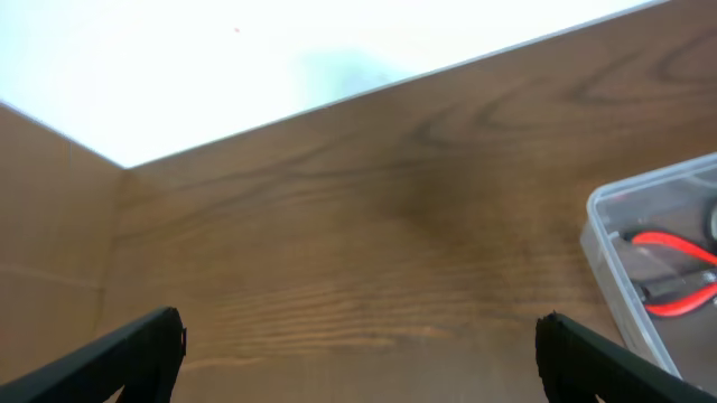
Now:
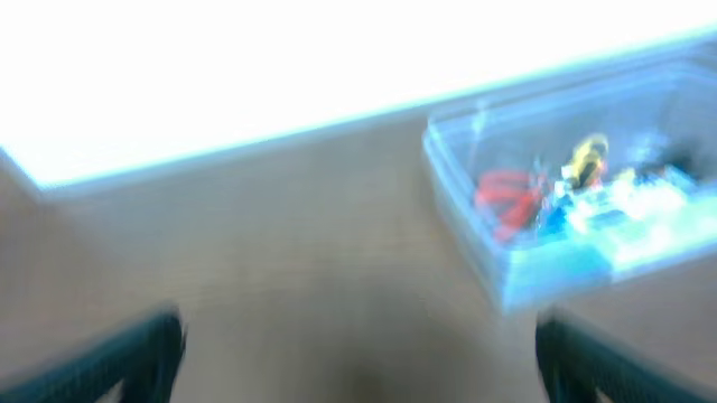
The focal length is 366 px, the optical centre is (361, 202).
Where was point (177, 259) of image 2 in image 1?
[302, 319]
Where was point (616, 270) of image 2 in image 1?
out of view
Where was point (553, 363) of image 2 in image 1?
on the gripper
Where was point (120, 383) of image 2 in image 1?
on the gripper
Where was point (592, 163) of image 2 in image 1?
out of view
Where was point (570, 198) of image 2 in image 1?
out of view
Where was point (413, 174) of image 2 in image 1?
[545, 223]
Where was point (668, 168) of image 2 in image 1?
out of view
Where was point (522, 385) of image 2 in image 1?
out of view
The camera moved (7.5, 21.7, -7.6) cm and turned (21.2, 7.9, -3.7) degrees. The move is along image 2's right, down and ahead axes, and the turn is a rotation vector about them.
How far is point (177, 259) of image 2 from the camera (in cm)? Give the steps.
Same point in image 1: (302, 319)
Lens distortion: small
Without the rotation = (302, 319) rotated by (-21.2, -7.9, 3.7) degrees = (213, 499)
Shift in y = 499 - 259 = 240 px
Pixels from centre = 499 - 202 = 297 px
Depth = (focal length · move down - pixels from centre · move ahead) / shift = (366 · 21.7 - 297 · (-7.6)) / 240 = (7942.2 - (-2257.2)) / 240 = 10199.4 / 240 = 42.5 cm
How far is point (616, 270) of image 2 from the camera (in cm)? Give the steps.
Same point in image 1: out of view, so can't triangulate
Depth by eye ≈ 32.5 cm
